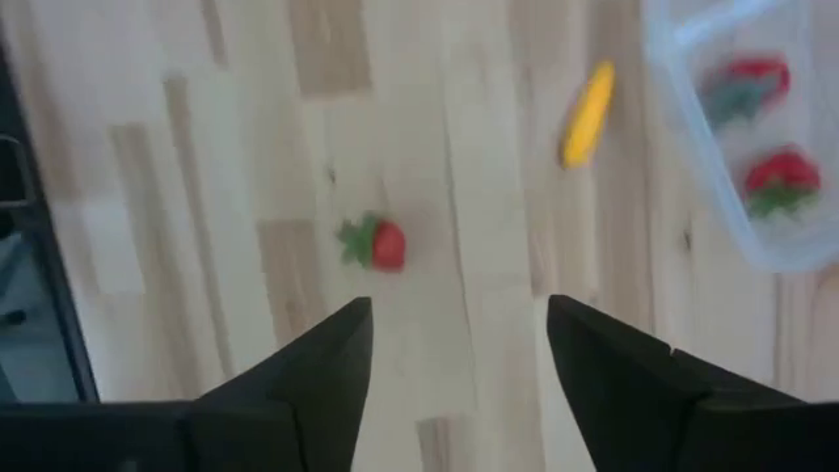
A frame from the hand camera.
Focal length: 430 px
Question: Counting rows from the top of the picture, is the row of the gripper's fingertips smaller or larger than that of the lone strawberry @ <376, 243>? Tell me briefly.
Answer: The row number is larger for the gripper's fingertips.

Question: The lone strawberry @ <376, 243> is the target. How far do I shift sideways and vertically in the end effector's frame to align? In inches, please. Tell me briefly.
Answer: You'd move 1.5 inches left and 1.5 inches down.

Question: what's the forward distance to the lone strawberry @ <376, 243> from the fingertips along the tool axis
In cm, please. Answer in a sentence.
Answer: Only counting the approach direction, the lone strawberry @ <376, 243> is forward of the fingertip plane by 14.8 centimetres.

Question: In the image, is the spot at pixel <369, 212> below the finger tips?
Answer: No.

